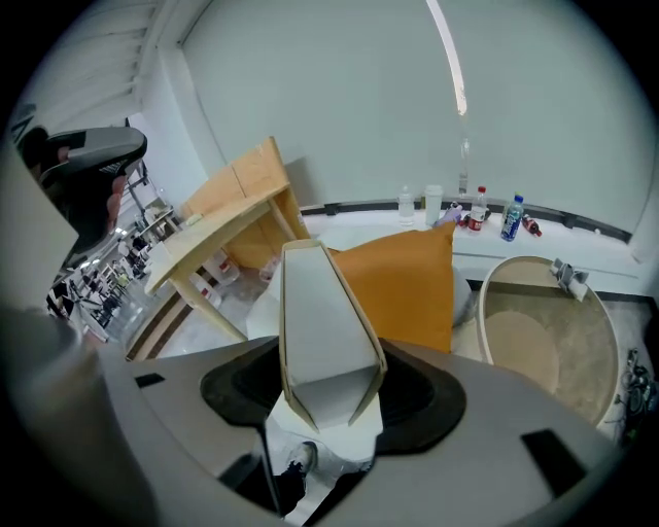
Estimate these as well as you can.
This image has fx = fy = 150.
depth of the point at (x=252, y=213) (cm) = 67
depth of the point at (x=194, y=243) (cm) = 43
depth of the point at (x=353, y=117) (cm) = 61
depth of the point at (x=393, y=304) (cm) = 36
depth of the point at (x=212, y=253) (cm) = 52
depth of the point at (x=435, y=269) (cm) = 31
